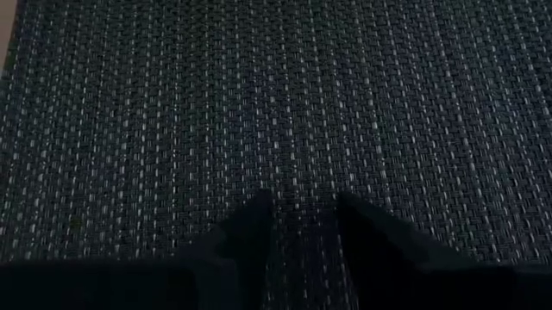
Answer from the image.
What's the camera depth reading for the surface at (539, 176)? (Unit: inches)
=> 4.2 inches
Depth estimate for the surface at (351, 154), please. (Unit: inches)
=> 4.4 inches
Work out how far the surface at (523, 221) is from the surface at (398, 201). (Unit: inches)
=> 1.8 inches
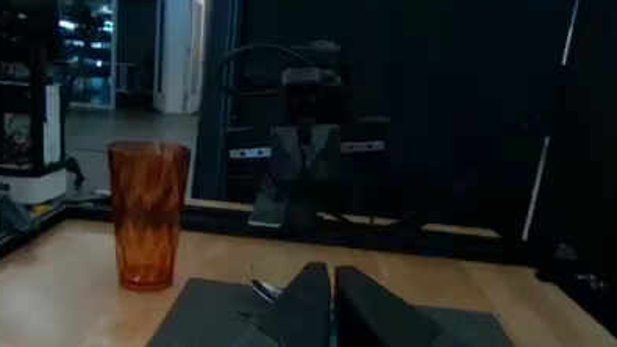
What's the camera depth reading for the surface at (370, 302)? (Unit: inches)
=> 3.3 inches
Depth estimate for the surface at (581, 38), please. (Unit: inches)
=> 38.7 inches
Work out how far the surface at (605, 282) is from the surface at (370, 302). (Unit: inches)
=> 38.5 inches
